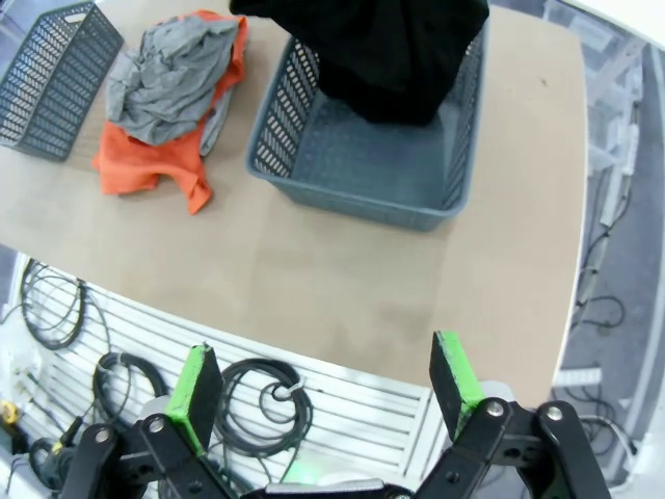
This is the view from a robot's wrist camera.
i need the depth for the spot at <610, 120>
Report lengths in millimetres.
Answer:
Approx. 1242 millimetres.
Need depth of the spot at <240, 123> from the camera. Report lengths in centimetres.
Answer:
Approx. 51.3 centimetres.
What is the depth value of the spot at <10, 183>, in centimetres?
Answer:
Approx. 59.2 centimetres.
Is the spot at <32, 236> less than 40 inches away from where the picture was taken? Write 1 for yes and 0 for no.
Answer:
1
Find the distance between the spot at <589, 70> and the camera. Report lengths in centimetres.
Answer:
Approx. 126.8 centimetres.
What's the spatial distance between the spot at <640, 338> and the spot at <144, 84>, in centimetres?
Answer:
Approx. 172.7 centimetres.
